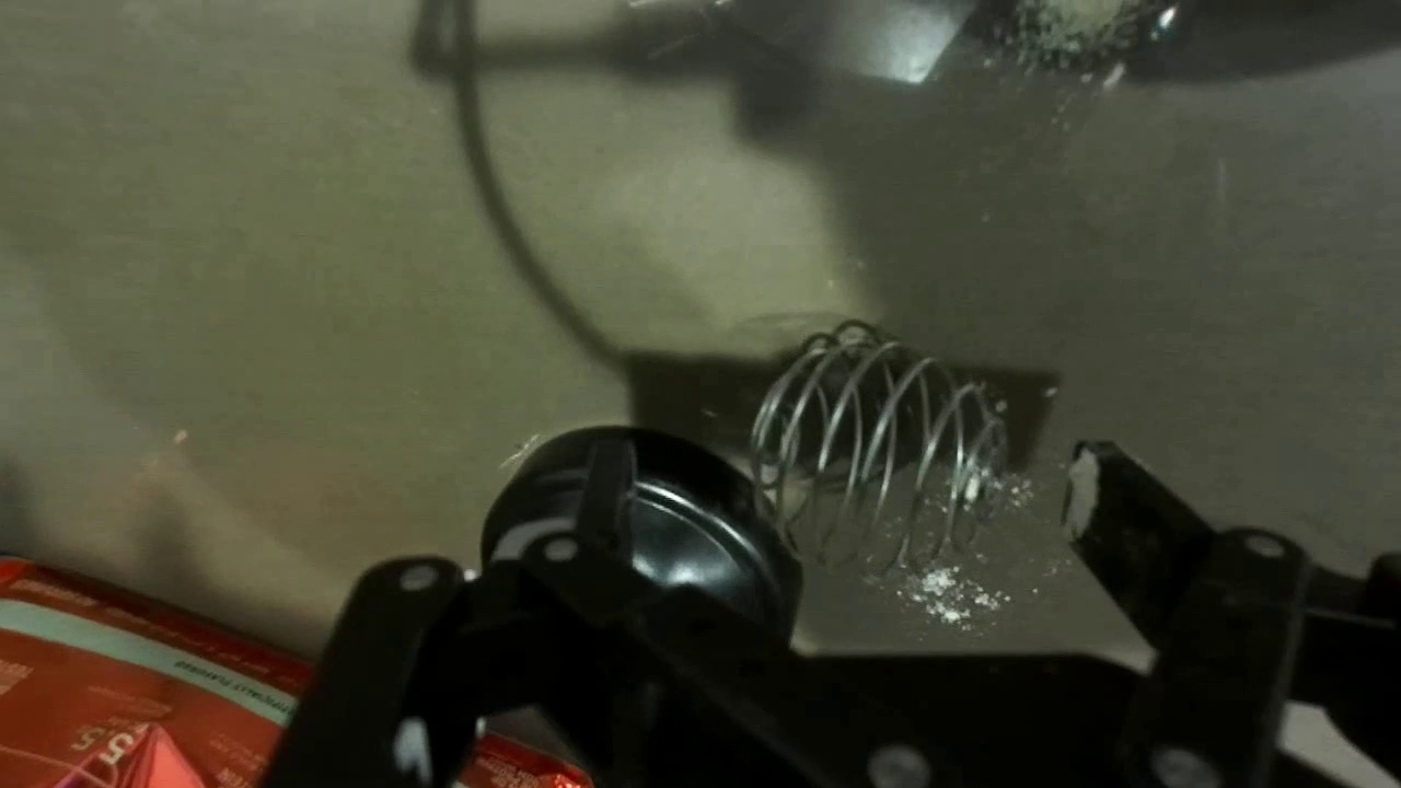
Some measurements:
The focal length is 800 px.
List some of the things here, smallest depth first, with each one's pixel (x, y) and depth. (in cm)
1. black round lid: [694, 519]; 20.6 cm
2. metal wire whisk ball: [868, 452]; 20.8 cm
3. red plastic packet: [102, 685]; 28.6 cm

